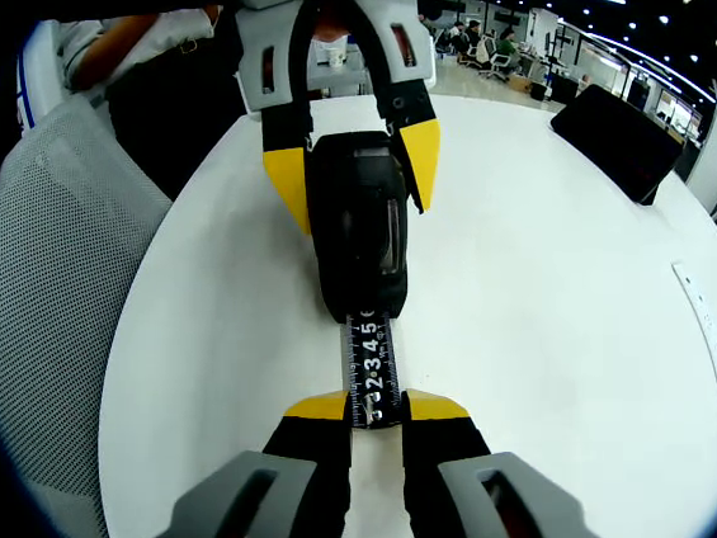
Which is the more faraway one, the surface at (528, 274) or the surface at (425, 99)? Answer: surface at (528, 274)
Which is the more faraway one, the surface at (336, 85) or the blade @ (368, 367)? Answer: surface at (336, 85)
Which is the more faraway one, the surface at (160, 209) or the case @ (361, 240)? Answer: surface at (160, 209)
